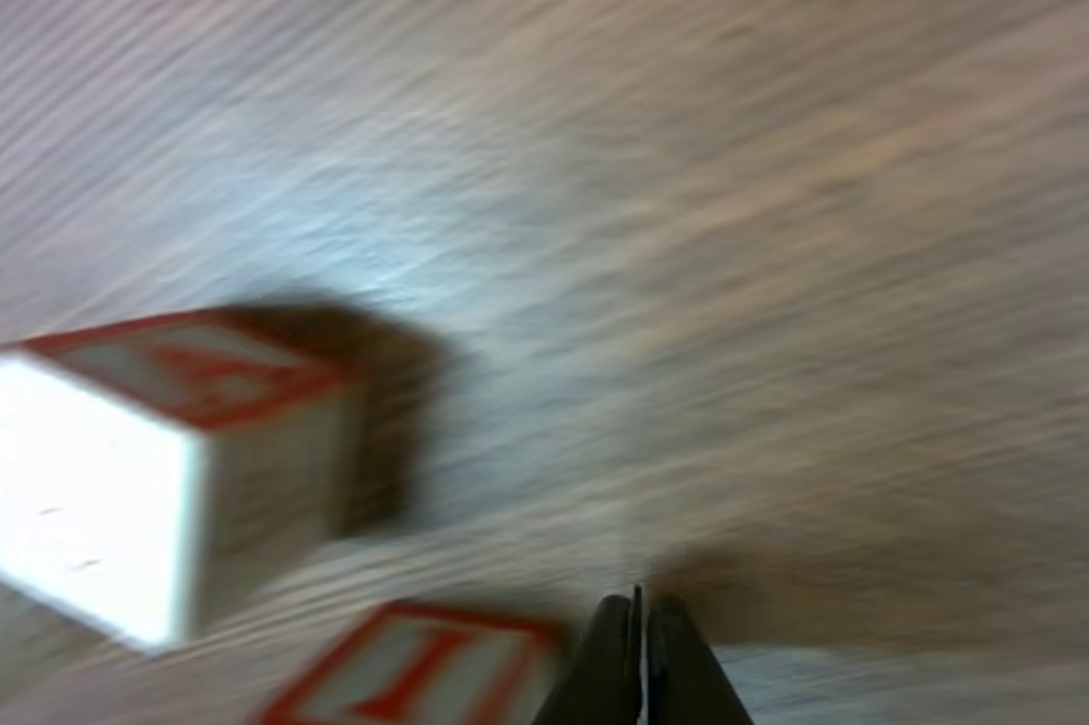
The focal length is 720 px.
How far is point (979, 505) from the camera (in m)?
0.085
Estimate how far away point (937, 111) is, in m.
0.077
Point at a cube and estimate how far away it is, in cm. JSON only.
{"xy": [168, 437], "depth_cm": 7.8}
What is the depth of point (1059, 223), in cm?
7.6
